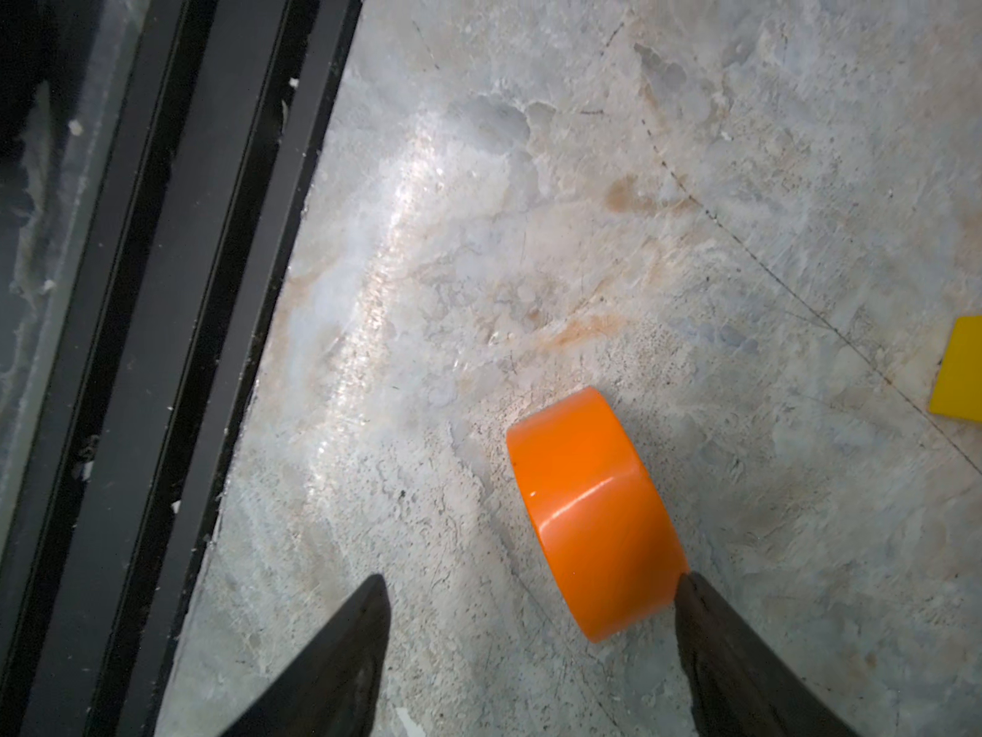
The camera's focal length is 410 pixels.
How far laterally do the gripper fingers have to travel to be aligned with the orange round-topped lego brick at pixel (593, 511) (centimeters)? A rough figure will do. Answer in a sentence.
The off-center distance of the orange round-topped lego brick at pixel (593, 511) from the gripper centerline is 2 cm right.

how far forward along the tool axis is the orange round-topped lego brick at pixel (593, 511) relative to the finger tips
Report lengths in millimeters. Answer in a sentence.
Projected onto the approach axis, the distance from the fingertips to the orange round-topped lego brick at pixel (593, 511) comes to 18 mm.

